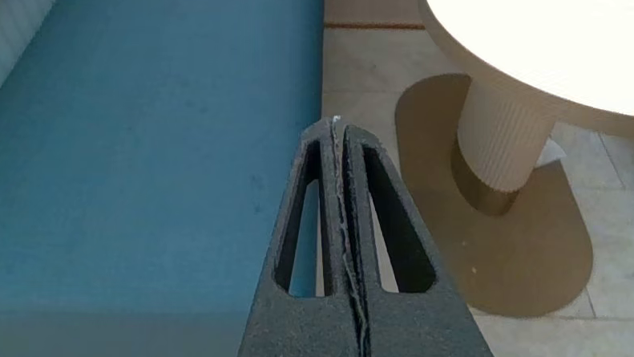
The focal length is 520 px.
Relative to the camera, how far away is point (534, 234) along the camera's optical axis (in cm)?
117.8

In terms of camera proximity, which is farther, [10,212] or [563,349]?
[563,349]

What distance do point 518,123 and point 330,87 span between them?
2.039 feet

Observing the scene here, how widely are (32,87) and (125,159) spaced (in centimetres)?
23.3

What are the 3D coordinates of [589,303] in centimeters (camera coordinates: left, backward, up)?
(-55.4, -110.4, -25.4)

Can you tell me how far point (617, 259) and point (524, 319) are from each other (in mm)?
276

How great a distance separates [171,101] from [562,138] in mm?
1062

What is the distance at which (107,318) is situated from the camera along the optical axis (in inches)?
22.04

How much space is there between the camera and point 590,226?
122.1 cm

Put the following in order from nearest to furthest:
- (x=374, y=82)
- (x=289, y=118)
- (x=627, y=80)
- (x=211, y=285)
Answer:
(x=627, y=80)
(x=211, y=285)
(x=289, y=118)
(x=374, y=82)

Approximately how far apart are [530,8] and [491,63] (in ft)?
0.291

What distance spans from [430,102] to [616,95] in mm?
1092

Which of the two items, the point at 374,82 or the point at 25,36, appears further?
the point at 374,82

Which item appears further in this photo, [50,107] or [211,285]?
[50,107]

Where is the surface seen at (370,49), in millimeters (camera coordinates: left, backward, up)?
(-165, -1610, 398)

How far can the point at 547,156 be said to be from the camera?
1321 mm

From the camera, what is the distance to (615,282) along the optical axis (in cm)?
113.5

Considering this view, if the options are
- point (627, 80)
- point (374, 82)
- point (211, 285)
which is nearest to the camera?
point (627, 80)

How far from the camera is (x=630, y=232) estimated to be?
121.5 centimetres

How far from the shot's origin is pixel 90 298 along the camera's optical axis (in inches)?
21.83

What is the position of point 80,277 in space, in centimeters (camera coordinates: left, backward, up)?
(26.2, -57.0, -10.9)

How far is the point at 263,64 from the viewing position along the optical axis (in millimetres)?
820

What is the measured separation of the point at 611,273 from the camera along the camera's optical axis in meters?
1.148
